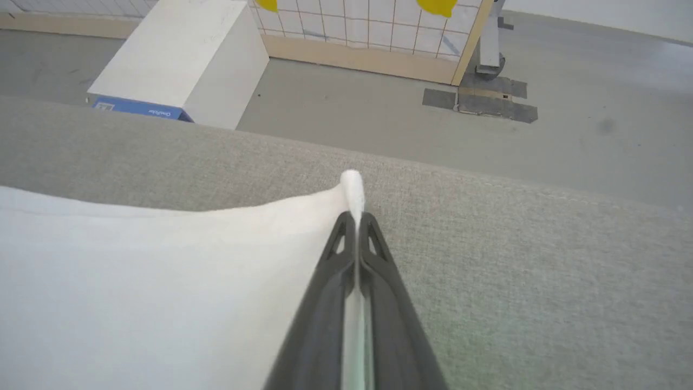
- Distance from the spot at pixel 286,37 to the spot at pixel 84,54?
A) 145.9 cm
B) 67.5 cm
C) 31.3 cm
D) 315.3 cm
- B)
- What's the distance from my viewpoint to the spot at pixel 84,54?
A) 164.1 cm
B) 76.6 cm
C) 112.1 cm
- B)
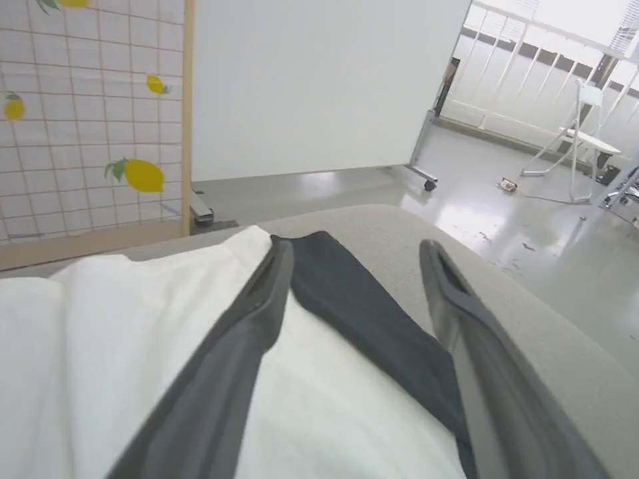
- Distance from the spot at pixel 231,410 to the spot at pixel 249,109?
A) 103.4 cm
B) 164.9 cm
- A)
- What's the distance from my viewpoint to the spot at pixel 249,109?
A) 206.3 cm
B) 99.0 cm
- B)
